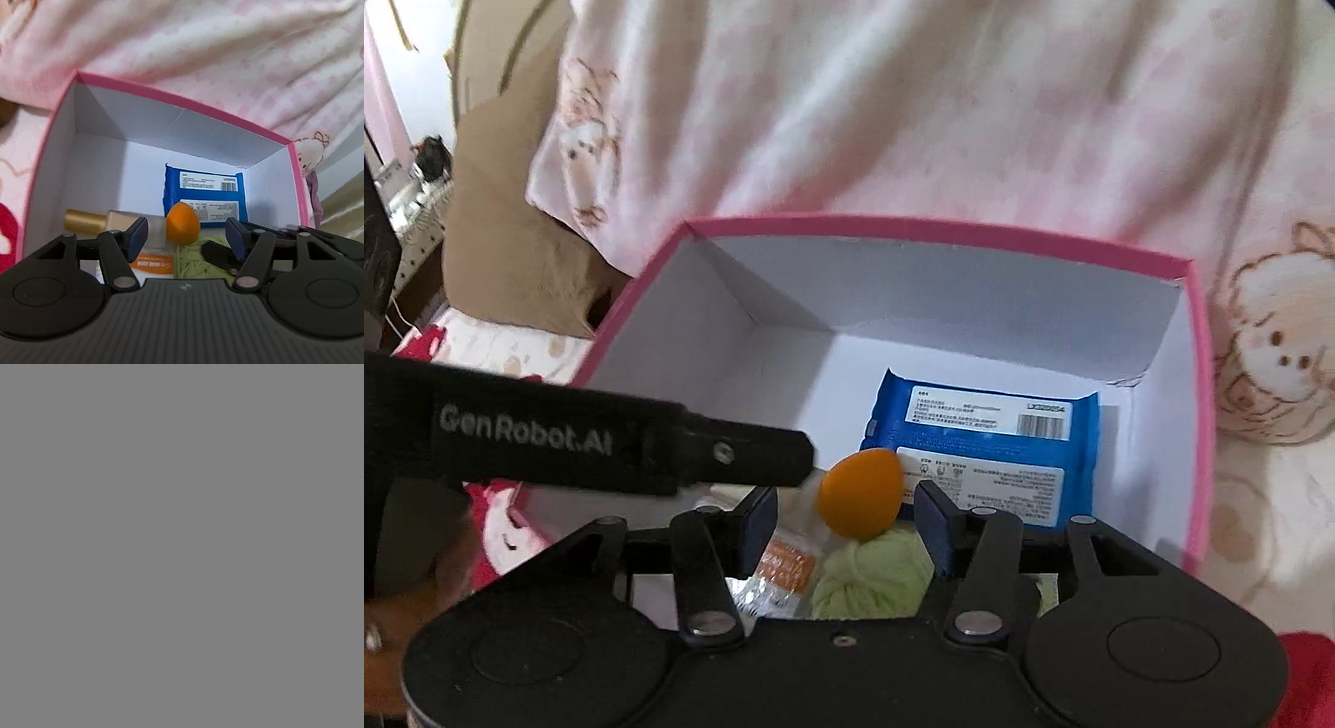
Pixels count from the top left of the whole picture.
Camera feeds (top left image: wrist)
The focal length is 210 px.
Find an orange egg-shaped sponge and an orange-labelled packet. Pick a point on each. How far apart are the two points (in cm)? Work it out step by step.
Orange egg-shaped sponge: pixel (183, 227), depth ~ 22.5 cm
Orange-labelled packet: pixel (153, 263), depth ~ 20.5 cm
Offset in the image plane ~ 4.8 cm
Depth offset = 22.5 - 20.5 = 2.0 cm
Total distance = sqrt(offset in the image plane**2 + depth offset**2) = sqrt(4.8**2 + 2.0**2) = 5.2 cm
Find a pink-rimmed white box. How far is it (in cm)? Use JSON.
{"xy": [53, 118], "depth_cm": 14.2}
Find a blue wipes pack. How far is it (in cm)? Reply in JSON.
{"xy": [206, 193], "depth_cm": 28.4}
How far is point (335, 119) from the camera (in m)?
0.274
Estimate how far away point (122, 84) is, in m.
0.182
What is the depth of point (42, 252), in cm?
7.2
